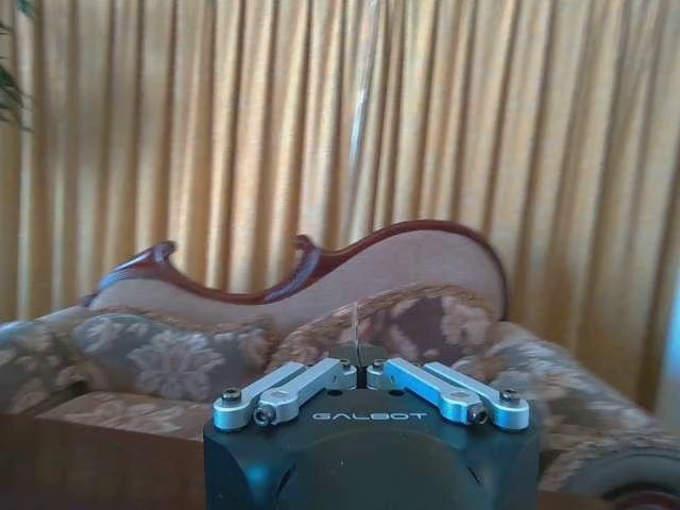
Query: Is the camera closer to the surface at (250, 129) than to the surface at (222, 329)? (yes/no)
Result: No.
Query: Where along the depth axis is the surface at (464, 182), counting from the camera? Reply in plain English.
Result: 2.13 meters from the camera.
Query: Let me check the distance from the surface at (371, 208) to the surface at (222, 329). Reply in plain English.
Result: Looks like 1.02 meters.
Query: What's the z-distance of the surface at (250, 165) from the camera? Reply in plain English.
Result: 2.14 meters.
